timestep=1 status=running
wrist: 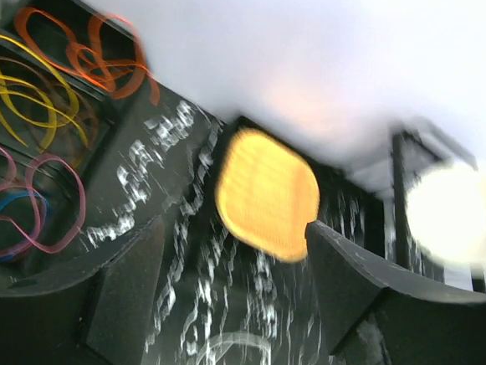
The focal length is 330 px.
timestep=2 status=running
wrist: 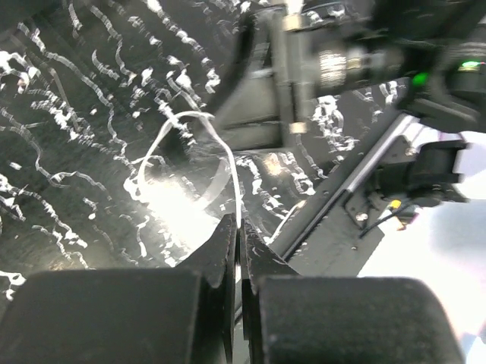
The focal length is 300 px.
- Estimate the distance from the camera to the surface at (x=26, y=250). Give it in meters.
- 0.321 m
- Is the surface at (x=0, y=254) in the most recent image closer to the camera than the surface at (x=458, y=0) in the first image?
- yep
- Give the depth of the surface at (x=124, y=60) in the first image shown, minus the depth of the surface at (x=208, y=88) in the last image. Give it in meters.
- 0.101 m
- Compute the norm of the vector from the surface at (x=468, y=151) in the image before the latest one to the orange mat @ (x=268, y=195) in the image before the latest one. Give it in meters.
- 0.361 m
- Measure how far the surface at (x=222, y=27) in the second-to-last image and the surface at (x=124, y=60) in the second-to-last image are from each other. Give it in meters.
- 0.173 m
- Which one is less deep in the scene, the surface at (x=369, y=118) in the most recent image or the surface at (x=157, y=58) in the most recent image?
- the surface at (x=157, y=58) in the most recent image
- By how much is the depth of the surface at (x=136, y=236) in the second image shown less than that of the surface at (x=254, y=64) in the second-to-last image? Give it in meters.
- 0.130 m
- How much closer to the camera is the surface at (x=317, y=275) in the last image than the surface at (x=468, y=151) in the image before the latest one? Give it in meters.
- 0.102 m
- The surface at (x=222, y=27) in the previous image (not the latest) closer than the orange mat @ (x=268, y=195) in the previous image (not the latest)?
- yep
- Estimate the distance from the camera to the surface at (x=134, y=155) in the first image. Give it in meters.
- 0.510 m
